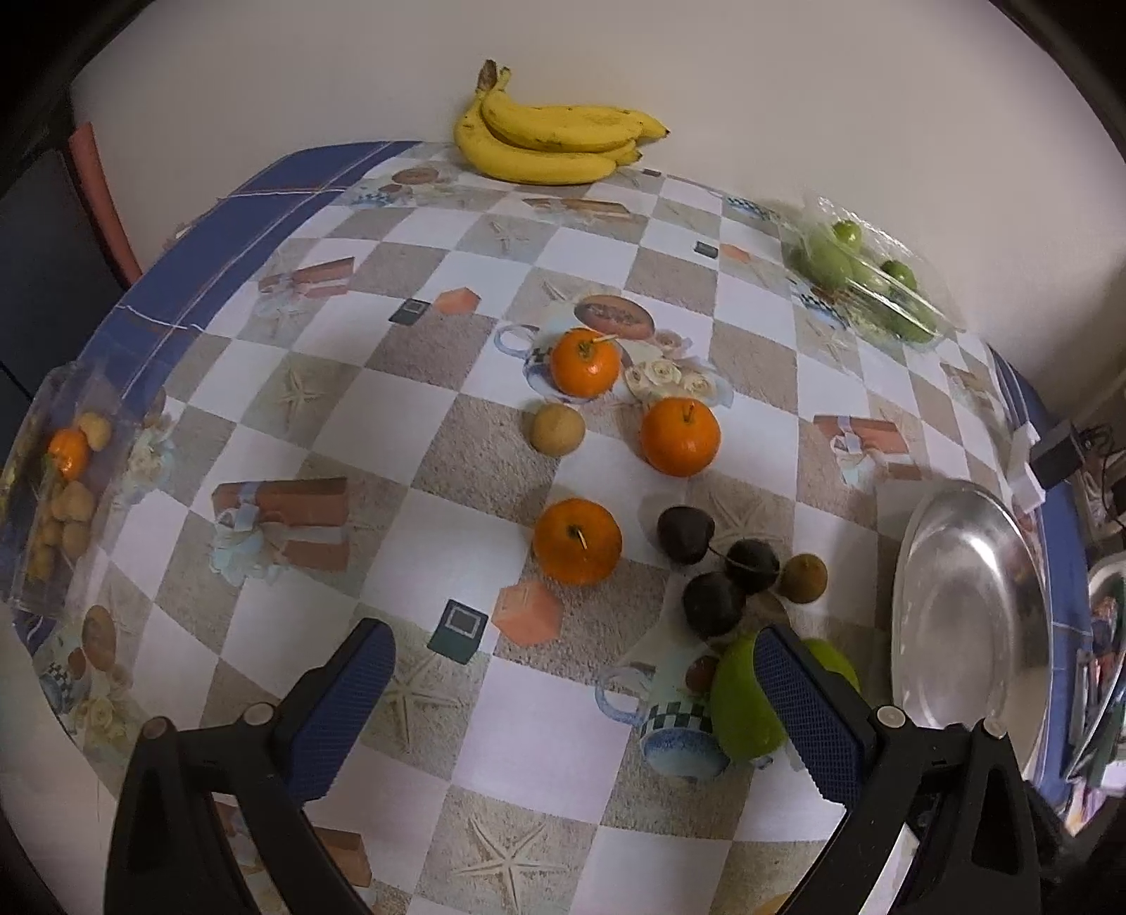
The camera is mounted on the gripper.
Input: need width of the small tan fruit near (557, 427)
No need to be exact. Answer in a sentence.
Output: Edge to edge, the small tan fruit near (557, 427) spans 1 inch.
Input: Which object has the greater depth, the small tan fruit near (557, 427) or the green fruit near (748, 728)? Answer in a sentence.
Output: Between the small tan fruit near (557, 427) and the green fruit near (748, 728), the greater distance from the camera belongs to the small tan fruit.
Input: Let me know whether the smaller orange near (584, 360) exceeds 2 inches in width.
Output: no
